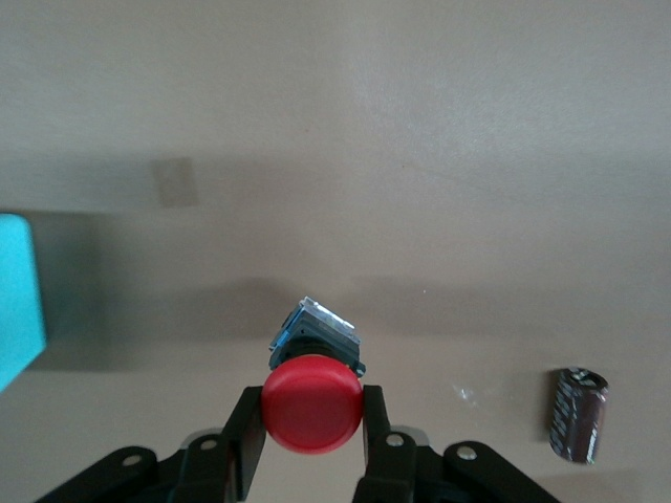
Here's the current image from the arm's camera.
- Give the pixel coordinates of the red button.
- (314, 405)
